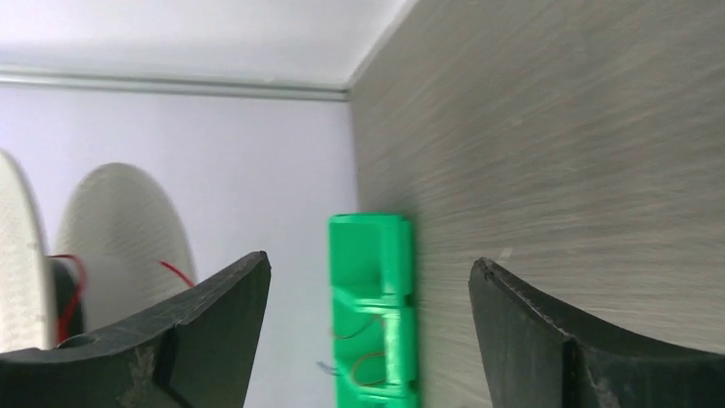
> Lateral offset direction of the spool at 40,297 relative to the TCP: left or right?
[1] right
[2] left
2
